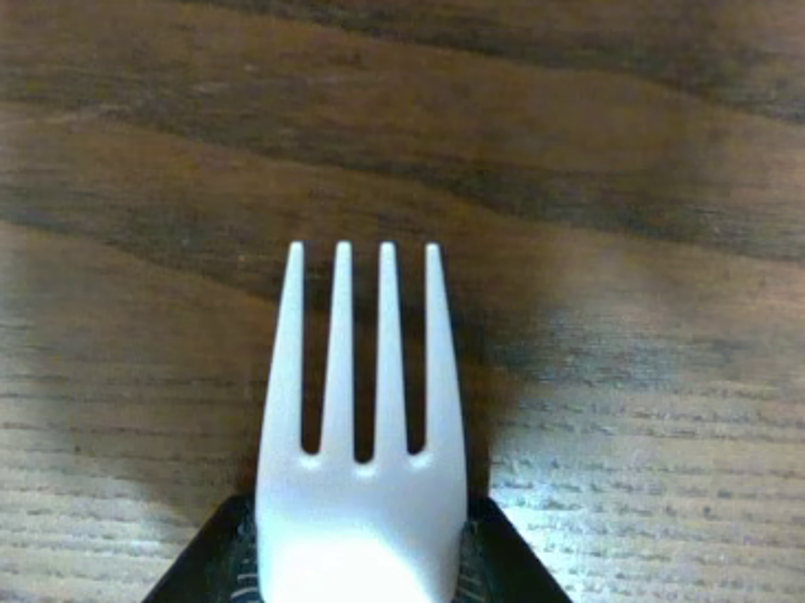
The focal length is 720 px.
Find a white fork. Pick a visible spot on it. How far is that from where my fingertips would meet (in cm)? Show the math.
Where the fingertips would meet: pixel (341, 537), depth ≈ 9.5 cm
White fork: pixel (359, 522), depth ≈ 9.1 cm
Forward = object depth - fingertip depth = 9.1 - 9.5 = -0.4 cm
Right of the fingertips ≈ 0.2 cm
Down from the fingertips ≈ -0.3 cm
Distance = √(forward² + right² + down²) = √((-0.4)² + 0.2² + (-0.3)²) = 0.5 cm
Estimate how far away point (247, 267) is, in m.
0.084
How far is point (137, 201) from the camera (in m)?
0.081
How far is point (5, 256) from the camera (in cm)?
8.3
